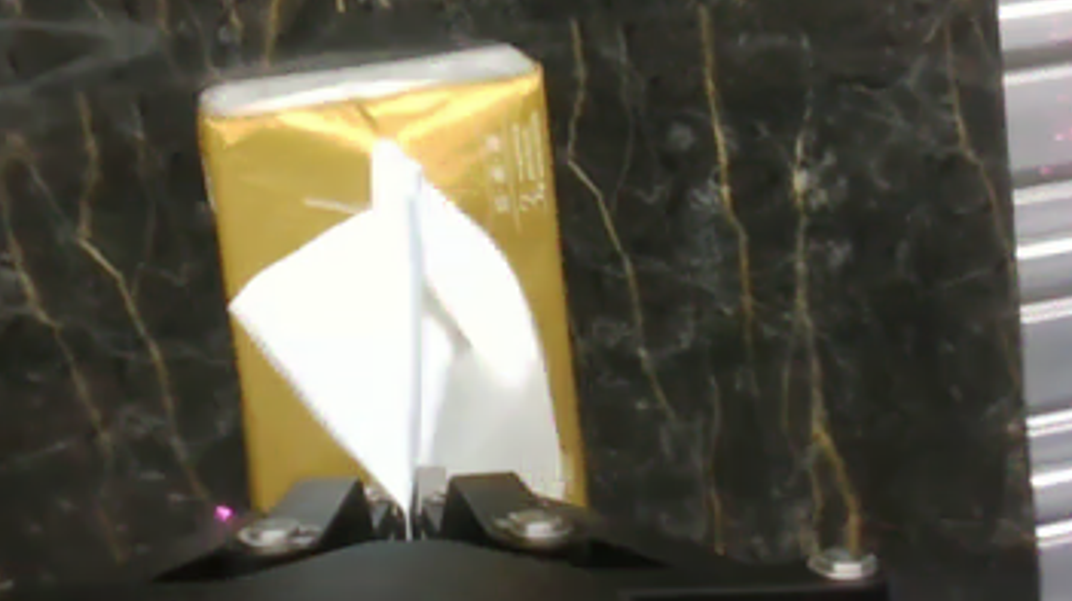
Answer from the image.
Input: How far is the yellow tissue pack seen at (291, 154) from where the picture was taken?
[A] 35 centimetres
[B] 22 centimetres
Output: A
